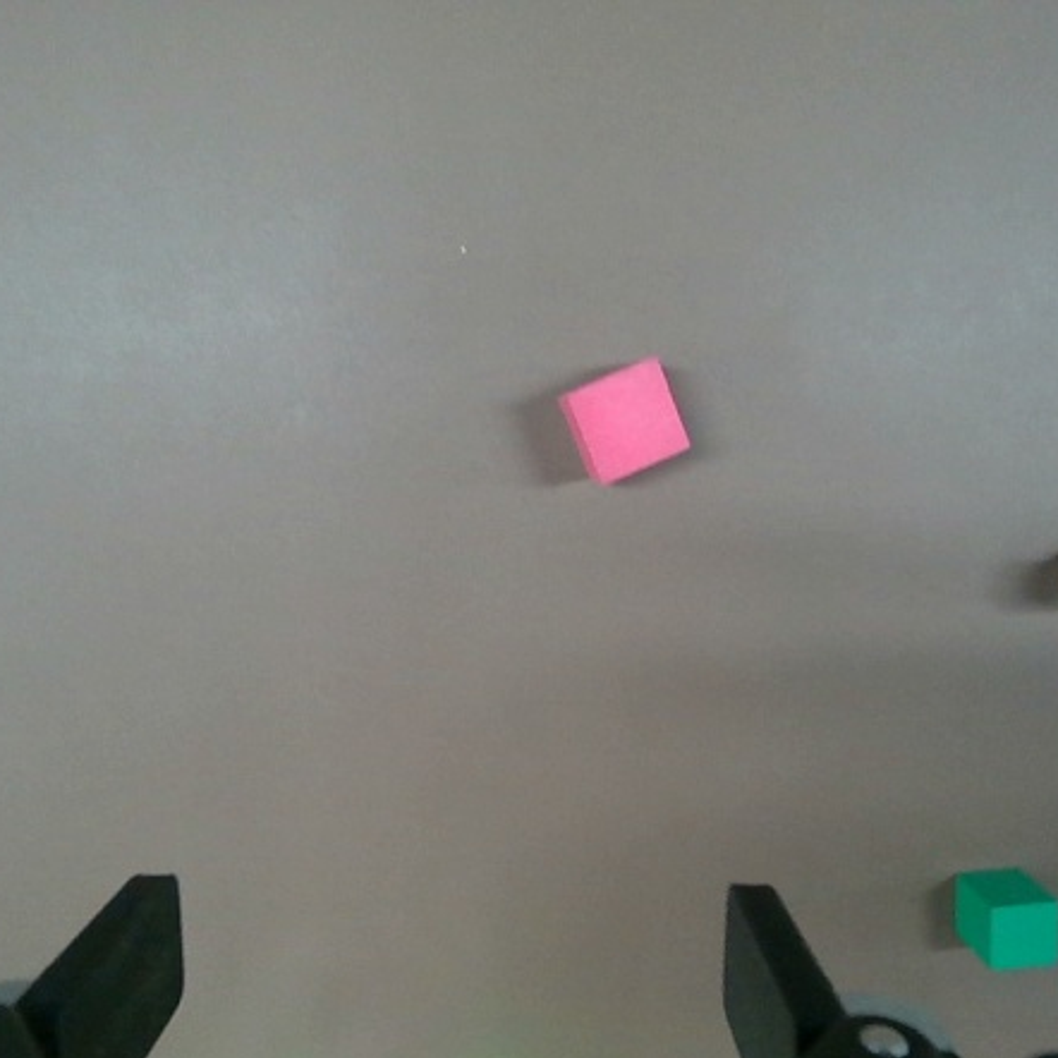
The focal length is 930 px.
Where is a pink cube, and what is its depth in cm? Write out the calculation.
Pixel: (625, 420)
Edges: (578, 442), (673, 402)
Size in the image = √((673 - 578)² + (442 - 402)²) = 103 px
True size ≈ 6.2 cm
Distance = focal length × true size / size in the image = 930 × 6.2 / 103 = 56.0 cm
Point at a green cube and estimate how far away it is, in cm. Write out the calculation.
Pixel: (1008, 915)
Edges: (1007, 870), (1007, 968)
Size in the image = 968 - 870 = 98 px
True size ≈ 7.0 cm
Distance = focal length × true size / size in the image = 930 × 7.0 / 98 = 66.4 cm
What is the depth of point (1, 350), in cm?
59.9
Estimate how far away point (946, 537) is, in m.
0.643
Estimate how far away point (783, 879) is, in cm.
68.8
